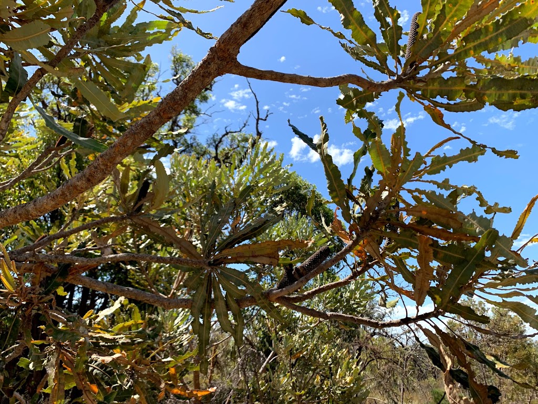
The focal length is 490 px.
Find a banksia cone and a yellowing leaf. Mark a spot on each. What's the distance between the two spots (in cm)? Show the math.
Banksia cone: at (304, 267), depth ≈ 91.6 cm
Yellowing leaf: at (423, 269), depth ≈ 76.1 cm
Difference in the image plane ≈ 17.4 cm
Depth difference = 91.6 − 76.1 = 15.5 cm
Total distance = √(difference in the image plane² + depth difference²) = √(17.4² + 15.5²) = 23.3 cm
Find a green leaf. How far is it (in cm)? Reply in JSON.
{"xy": [333, 175], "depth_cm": 79.0}
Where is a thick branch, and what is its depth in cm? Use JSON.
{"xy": [106, 259], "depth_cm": 95.0}
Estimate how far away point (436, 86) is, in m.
0.703
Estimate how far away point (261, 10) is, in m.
0.664
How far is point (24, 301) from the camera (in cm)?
99.8
